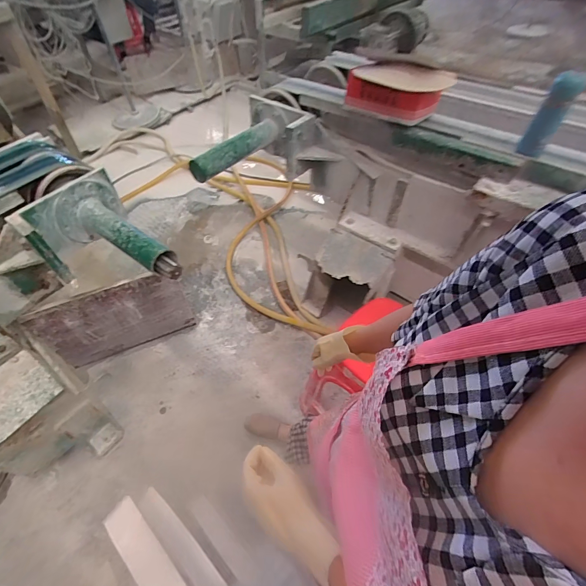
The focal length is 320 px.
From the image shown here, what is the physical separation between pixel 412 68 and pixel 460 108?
387mm

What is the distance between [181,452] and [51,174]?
3.479 ft

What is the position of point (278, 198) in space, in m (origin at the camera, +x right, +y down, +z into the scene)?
(-0.114, -0.631, 2.160)

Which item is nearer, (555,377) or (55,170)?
(555,377)

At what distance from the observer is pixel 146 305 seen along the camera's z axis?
1.283m

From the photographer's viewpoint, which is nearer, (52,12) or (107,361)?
(107,361)

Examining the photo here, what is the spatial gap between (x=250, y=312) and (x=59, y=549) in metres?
1.108

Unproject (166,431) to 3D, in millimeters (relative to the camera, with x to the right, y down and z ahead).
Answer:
(-507, 549, 1216)

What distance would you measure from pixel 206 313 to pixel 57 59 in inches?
77.30

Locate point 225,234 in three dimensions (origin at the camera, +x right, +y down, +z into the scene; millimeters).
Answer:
(-438, -366, 1983)

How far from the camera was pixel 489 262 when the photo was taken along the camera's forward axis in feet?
0.826

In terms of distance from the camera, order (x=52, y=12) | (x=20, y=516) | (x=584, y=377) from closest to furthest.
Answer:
(x=584, y=377) < (x=20, y=516) < (x=52, y=12)

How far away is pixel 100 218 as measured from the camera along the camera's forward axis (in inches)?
38.03

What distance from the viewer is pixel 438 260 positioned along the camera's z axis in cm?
122.3

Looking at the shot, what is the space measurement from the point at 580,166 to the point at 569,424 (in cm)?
108.4

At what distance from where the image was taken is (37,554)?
3.198ft

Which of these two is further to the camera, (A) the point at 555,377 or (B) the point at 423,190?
(B) the point at 423,190

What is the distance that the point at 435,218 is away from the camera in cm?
115.5

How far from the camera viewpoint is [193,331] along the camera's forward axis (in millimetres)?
1502

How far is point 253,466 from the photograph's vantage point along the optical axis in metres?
0.425

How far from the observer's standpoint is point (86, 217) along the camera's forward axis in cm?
100.5

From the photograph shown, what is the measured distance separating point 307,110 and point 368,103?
0.294 meters

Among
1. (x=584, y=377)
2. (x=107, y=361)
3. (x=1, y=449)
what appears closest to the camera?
(x=584, y=377)
